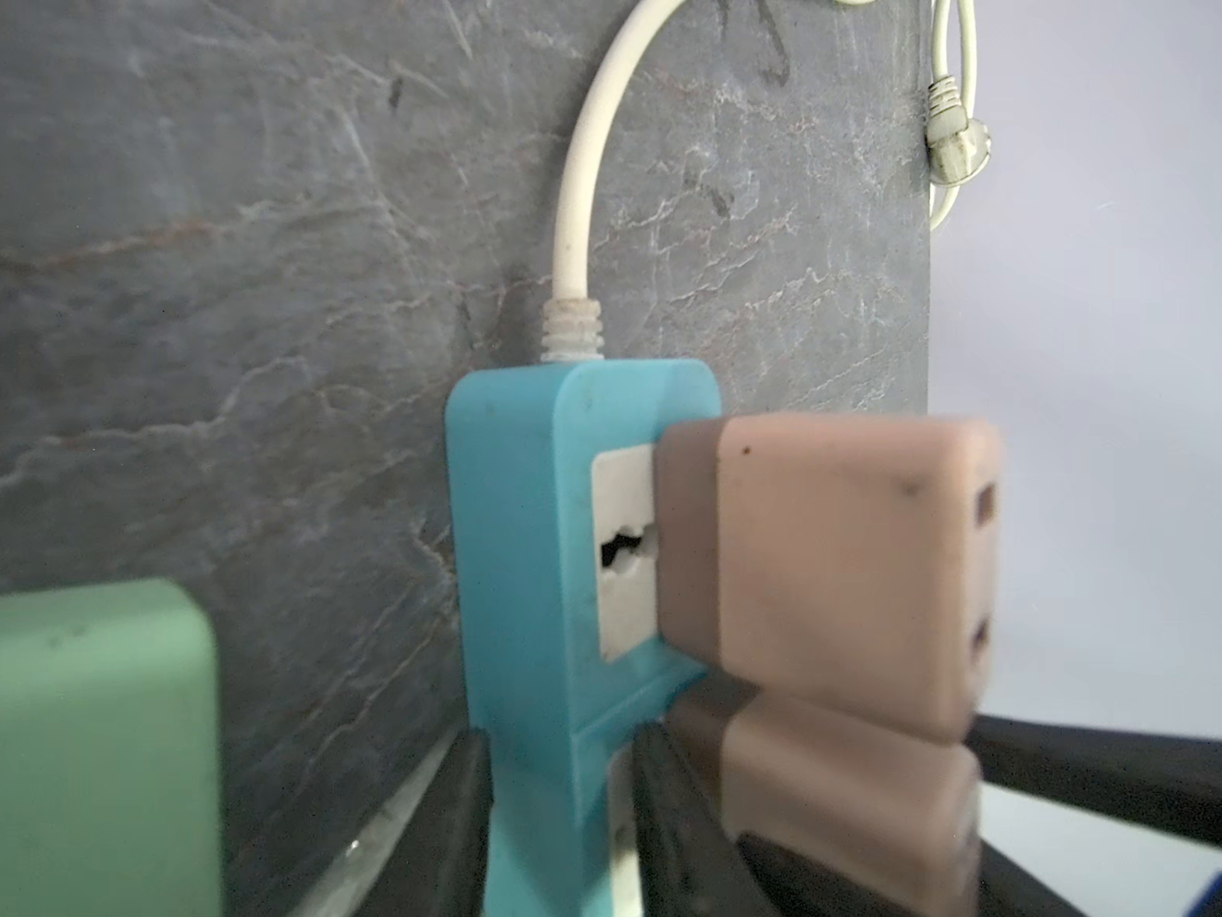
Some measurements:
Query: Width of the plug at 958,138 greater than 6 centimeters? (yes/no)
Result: No
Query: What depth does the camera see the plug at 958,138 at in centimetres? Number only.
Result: 31.0
